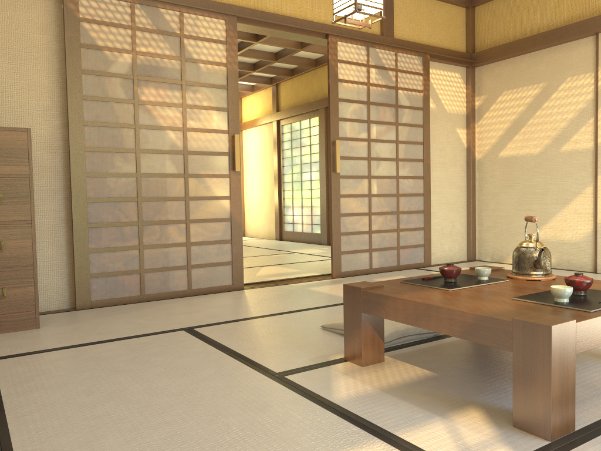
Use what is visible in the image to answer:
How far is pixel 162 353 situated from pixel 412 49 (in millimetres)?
4136

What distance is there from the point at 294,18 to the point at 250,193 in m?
6.28

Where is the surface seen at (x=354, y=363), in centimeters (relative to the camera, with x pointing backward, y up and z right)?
(-232, -61, 24)

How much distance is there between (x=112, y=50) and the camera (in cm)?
376

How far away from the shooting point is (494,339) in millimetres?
1699

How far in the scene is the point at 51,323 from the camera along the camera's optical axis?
3.23m

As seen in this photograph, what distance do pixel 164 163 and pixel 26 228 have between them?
1.20m

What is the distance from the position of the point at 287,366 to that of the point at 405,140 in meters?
3.60

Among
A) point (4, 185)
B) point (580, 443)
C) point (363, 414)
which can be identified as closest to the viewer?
point (580, 443)

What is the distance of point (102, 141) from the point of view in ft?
12.3

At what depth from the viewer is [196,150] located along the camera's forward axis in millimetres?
4135

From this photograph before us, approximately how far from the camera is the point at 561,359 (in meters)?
1.57

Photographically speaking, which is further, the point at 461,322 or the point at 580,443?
the point at 461,322

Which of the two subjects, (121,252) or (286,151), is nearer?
(121,252)

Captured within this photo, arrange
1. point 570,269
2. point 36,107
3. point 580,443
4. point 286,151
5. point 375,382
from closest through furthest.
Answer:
point 580,443 < point 375,382 < point 36,107 < point 570,269 < point 286,151

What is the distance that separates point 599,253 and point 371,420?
13.5 ft

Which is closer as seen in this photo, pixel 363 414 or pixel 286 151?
pixel 363 414

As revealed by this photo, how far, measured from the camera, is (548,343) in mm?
1542

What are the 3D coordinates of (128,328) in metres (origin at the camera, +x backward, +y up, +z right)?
(-3.07, -0.61, -1.02)

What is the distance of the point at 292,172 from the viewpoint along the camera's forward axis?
9388 mm

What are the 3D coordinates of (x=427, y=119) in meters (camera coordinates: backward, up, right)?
(-5.52, 1.12, 1.35)

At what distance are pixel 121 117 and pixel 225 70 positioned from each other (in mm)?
957

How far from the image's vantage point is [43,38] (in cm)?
361
